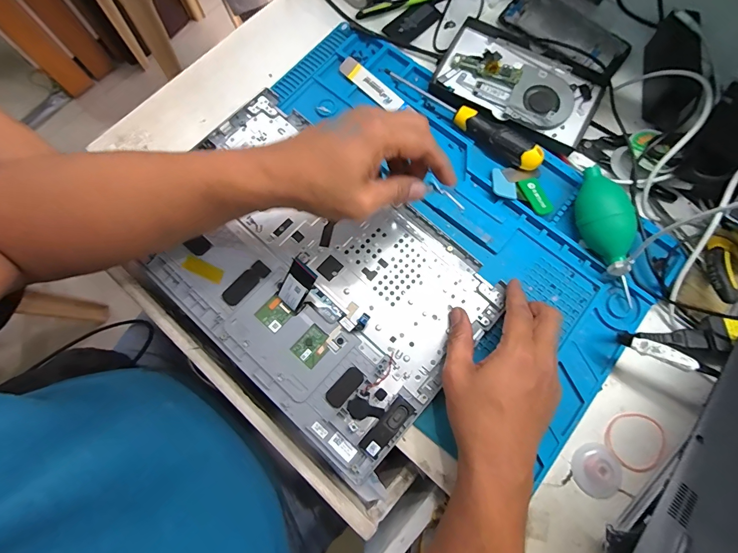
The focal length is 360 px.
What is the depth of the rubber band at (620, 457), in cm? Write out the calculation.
Edges: (603, 442), (666, 442)
True size across the line of sight: about 6.0 cm
Size in the image = 666 - 603 = 63 px
Depth = focal length * true size / size in the image = 360 * 6.0 / 63 = 34.3 cm
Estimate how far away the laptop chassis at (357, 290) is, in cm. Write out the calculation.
Edges: (219, 124), (478, 341)
True size across the line of sight: about 34.4 cm
Size in the image = sqrt((478 - 219)^2 + (341 - 124)^2) = 338 px
Depth = focal length * true size / size in the image = 360 * 34.4 / 338 = 36.6 cm
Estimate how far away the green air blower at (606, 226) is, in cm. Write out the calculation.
Edges: (584, 170), (629, 270)
True size across the line of sight: about 11.0 cm
Size in the image = sqrt((629 - 584)^2 + (270 - 170)^2) = 110 px
Depth = focal length * true size / size in the image = 360 * 11.0 / 110 = 36.0 cm
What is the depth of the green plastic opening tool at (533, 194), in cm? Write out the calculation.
Edges: (524, 179), (546, 215)
True size across the line of sight: about 4.7 cm
Size in the image = sqrt((546 - 524)^2 + (215 - 179)^2) = 42 px
Depth = focal length * true size / size in the image = 360 * 4.7 / 42 = 40.3 cm
